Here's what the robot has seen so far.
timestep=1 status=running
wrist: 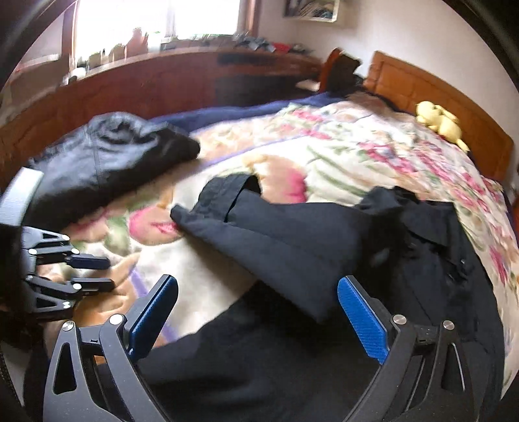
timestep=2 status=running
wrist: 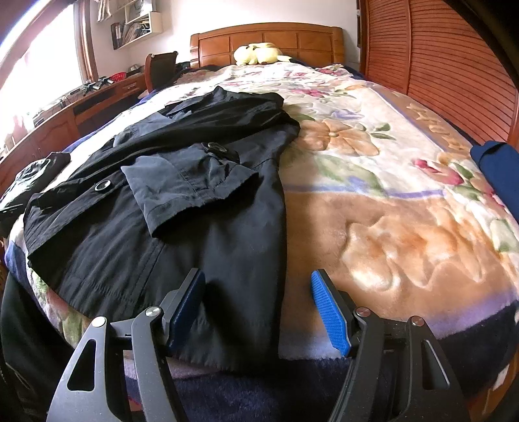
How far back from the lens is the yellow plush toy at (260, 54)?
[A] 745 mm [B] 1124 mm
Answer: B
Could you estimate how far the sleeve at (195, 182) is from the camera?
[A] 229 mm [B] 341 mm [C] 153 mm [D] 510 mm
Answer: C
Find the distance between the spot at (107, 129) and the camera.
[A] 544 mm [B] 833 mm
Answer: A
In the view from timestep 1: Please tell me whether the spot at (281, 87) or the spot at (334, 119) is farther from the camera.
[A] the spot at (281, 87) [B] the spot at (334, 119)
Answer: A
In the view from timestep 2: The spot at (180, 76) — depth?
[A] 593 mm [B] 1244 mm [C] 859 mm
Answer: B
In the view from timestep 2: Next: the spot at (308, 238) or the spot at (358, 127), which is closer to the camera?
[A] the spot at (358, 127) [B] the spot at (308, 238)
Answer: B
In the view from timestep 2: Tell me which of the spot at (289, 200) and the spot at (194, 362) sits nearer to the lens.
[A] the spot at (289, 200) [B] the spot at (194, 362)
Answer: B
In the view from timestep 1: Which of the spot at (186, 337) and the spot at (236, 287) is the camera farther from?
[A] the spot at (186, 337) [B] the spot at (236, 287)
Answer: B
